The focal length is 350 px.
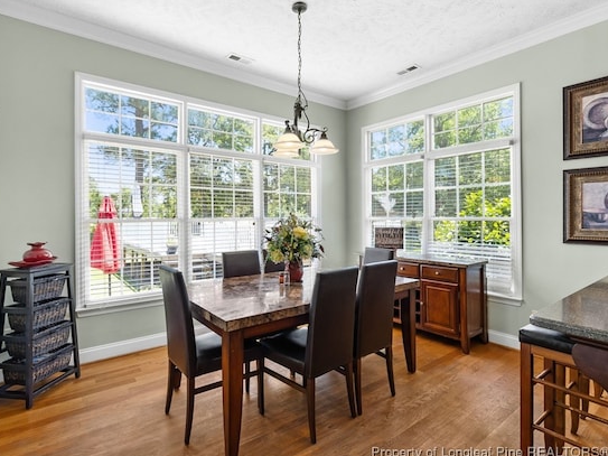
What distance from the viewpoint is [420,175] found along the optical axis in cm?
455

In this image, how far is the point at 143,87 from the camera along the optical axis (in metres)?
3.49

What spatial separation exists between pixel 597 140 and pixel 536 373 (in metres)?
2.08

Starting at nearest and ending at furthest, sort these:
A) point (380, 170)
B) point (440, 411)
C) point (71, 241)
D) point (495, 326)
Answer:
point (440, 411)
point (71, 241)
point (495, 326)
point (380, 170)

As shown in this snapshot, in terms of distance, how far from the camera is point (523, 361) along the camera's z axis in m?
1.77

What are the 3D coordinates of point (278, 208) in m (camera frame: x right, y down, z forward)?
(-0.36, -0.26, 4.72)

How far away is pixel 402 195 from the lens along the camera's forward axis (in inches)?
188

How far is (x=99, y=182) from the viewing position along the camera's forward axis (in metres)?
3.27

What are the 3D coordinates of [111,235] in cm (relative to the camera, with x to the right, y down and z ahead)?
(-190, 8, 333)

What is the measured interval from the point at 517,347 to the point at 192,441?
3.25 metres

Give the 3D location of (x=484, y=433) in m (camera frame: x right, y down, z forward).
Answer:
(1.12, 1.28, 2.24)

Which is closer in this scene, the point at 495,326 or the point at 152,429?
the point at 152,429

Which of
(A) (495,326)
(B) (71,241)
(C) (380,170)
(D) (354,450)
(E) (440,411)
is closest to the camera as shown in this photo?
(D) (354,450)

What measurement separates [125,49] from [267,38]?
4.65ft

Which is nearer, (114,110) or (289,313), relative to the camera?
(289,313)

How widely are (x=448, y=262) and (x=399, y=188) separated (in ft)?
4.85

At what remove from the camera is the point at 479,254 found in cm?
401

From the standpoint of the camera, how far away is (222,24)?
317cm

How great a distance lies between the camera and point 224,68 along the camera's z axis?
13.3ft

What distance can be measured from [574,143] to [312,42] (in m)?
2.64

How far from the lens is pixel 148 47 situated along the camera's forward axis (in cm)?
350

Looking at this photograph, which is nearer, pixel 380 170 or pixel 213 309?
pixel 213 309

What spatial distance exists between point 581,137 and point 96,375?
188 inches
